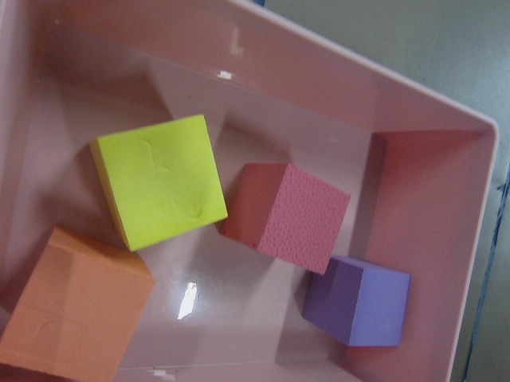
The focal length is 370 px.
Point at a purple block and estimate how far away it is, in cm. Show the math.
Location: (356, 302)
Opposite edges: (307, 293), (405, 312)
Size in pixels = √((405 - 307)² + (312 - 293)²) = 100 px
Real size ≈ 8.9 cm
Distance from the camera = focal length × real size / size in pixels = 370 × 8.9 / 100 = 32.9 cm
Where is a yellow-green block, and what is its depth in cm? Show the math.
Location: (156, 169)
Opposite edges: (146, 127), (173, 236)
Size in pixels = √((173 - 146)² + (236 - 127)²) = 112 px
Real size ≈ 6.7 cm
Distance from the camera = focal length × real size / size in pixels = 370 × 6.7 / 112 = 22.1 cm
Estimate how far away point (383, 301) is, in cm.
32.0
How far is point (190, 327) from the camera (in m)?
0.299
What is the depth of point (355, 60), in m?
0.230
